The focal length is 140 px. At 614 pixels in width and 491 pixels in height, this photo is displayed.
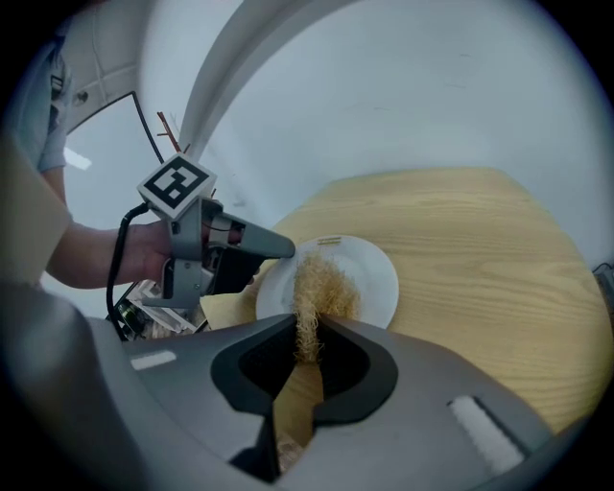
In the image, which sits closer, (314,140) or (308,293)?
(308,293)

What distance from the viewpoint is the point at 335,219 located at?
0.289 meters

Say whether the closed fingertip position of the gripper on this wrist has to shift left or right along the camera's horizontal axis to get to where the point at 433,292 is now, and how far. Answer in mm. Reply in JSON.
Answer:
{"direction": "right", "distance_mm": 119}

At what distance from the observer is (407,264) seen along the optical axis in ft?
0.458

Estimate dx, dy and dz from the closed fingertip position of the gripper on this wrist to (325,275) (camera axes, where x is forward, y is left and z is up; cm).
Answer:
(0.5, -2.0, 2.8)

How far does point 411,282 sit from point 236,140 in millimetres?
999

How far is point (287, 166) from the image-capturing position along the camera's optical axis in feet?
2.124

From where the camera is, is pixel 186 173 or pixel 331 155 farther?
pixel 331 155

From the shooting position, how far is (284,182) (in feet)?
2.394

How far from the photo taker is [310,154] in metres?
0.545

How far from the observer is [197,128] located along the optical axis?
73.8 centimetres

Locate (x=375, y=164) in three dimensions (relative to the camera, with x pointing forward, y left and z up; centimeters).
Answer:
(43.4, -22.8, 27.1)

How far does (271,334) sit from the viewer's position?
71 mm

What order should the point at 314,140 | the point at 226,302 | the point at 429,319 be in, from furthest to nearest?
1. the point at 314,140
2. the point at 226,302
3. the point at 429,319

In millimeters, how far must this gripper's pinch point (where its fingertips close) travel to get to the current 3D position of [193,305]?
107

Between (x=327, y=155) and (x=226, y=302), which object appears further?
(x=327, y=155)

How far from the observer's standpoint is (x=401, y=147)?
1.151ft

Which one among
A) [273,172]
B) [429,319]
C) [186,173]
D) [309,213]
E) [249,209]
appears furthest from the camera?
[249,209]

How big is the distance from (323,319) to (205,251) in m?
0.133

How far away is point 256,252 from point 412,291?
16.3 cm

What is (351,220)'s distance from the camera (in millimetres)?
260

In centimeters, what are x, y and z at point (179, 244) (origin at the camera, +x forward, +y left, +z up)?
(10.2, 11.3, 0.0)

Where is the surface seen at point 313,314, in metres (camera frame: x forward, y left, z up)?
(0.095, -0.003, -0.049)

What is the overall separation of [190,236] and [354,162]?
53.7 cm

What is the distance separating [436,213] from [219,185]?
4.937ft

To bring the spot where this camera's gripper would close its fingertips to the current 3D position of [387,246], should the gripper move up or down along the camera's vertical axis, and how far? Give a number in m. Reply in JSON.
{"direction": "up", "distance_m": 0.049}

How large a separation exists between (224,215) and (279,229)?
227 mm
